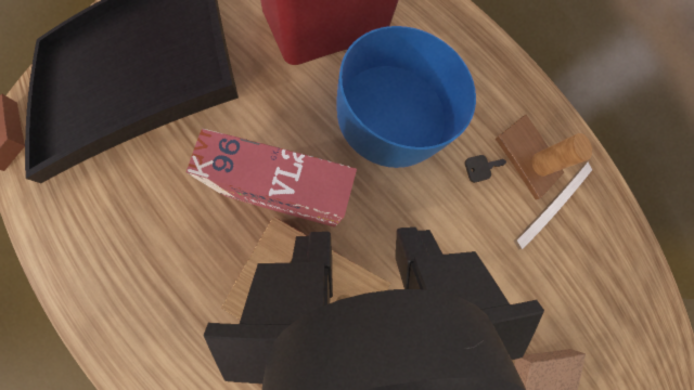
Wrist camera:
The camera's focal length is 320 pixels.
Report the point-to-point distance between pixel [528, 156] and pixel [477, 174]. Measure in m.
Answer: 0.06 m.
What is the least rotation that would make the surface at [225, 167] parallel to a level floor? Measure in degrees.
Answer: 0°.
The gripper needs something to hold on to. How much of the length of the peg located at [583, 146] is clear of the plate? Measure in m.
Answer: 0.06 m.
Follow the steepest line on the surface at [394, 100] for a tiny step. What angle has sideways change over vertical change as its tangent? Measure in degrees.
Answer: 90°.
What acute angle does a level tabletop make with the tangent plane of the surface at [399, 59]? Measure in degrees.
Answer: 86°.
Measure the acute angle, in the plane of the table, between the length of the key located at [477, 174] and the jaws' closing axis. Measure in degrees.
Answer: 12°.
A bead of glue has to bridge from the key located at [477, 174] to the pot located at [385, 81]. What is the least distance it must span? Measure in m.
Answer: 0.03 m.
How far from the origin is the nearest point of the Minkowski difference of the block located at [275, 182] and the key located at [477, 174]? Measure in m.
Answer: 0.11 m.
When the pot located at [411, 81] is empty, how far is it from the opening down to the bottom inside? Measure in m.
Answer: 0.06 m.
